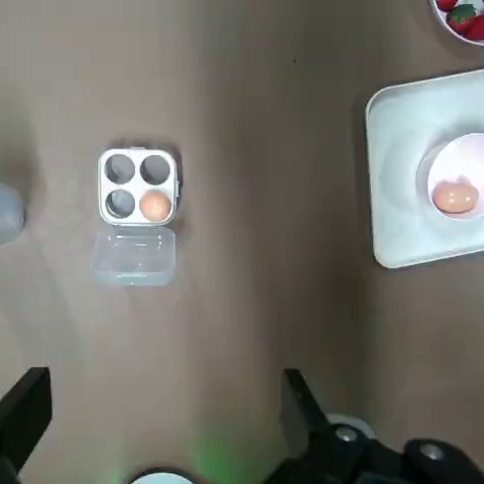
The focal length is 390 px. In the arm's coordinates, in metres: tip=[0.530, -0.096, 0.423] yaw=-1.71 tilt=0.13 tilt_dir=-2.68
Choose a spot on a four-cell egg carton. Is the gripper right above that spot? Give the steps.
Four-cell egg carton: pixel (134, 254)
Where the gripper would land: (166, 218)
Gap right in the picture ≈ -0.042 m
Gap up in the picture ≈ -0.041 m
Picture right, in the arm's axes = (cos(yaw), sin(yaw)) = (cos(-1.71), sin(-1.71)) = (-0.139, -0.990)
Picture up, in the arm's axes = (-sin(yaw), cos(yaw)) = (0.990, -0.139)
Move = gap right × picture right + gap up × picture up = -0.042 × (-0.139, -0.990) + (-0.041) × (0.990, -0.139) = (-0.035, 0.047) m
Goal = tip + move = (0.530, -0.096) + (-0.035, 0.047) = (0.495, -0.049) m
Length of the move = √((-0.035)² + 0.047²) = 0.059 m
Lined up (within 0.02 m)? 0.059 ≥ 0.02, so no
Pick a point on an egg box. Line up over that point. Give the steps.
Egg box: pixel (132, 173)
Where the gripper would land: (166, 218)
Gap right in the picture ≈ -0.045 m
Gap up in the picture ≈ 0.059 m
Picture right, in the arm's axes = (cos(yaw), sin(yaw)) = (cos(-1.71), sin(-1.71)) = (-0.139, -0.990)
Picture up, in the arm's axes = (-sin(yaw), cos(yaw)) = (0.990, -0.139)
Move = gap right × picture right + gap up × picture up = -0.045 × (-0.139, -0.990) + 0.059 × (0.990, -0.139) = (0.065, 0.036) m
Goal = tip + move = (0.530, -0.096) + (0.065, 0.036) = (0.595, -0.060) m
Length of the move = √(0.065² + 0.036²) = 0.074 m
Lined up already (within 0.02 m)? 0.074 ≥ 0.02, so no
